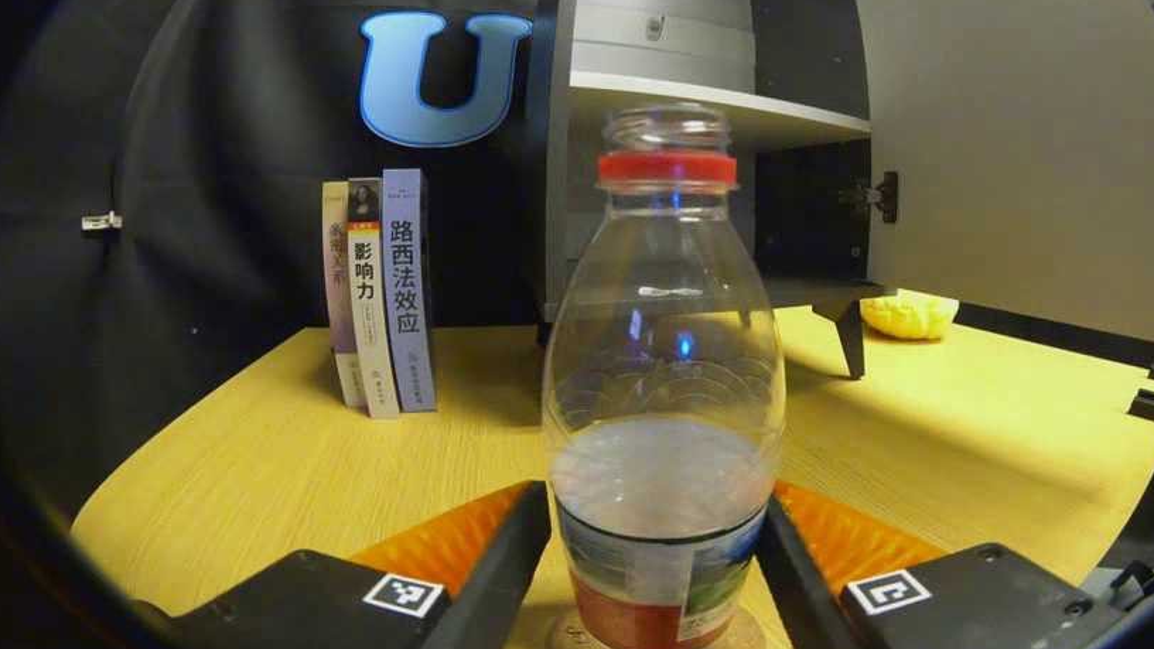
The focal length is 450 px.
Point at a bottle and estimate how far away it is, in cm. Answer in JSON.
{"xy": [662, 402], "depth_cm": 9.4}
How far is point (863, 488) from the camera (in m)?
0.28
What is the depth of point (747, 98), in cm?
37.9
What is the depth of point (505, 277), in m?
0.76
